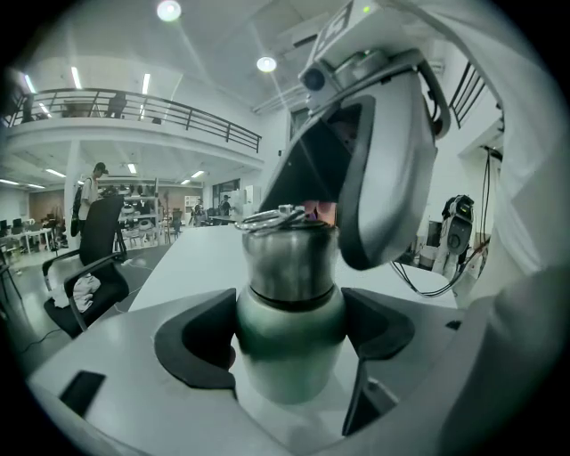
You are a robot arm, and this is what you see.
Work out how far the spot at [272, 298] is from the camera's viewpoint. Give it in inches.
roughly 2.7 inches
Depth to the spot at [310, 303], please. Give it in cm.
roughly 6.8 centimeters
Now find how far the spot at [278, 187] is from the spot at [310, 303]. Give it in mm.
roughly 83 millimeters
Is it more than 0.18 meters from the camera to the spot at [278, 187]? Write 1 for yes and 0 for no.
0
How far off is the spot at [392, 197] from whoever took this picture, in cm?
roughly 3.0 centimeters
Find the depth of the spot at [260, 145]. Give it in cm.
roughly 417.8 centimeters
